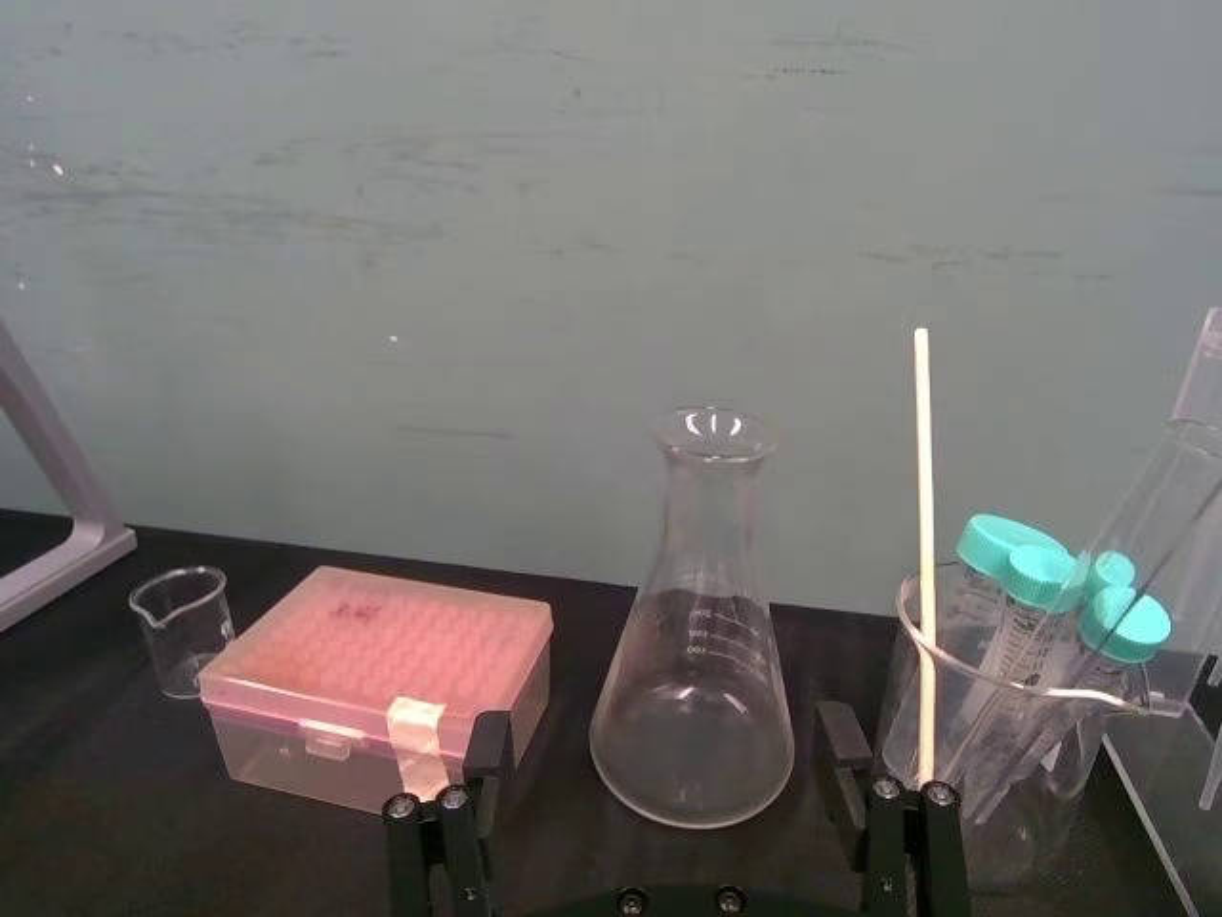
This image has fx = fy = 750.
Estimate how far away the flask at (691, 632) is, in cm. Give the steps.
Actual size ≈ 15.5 cm
Endpoints: (691, 407), (691, 828)
Size in the image = 828 - 407 = 421 px
Depth = focal length · actual size / size in the image = 750 · 15.5 / 421 = 27.6 cm
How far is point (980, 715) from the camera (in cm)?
25.0
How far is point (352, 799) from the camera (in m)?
0.28
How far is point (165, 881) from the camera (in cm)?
25.8
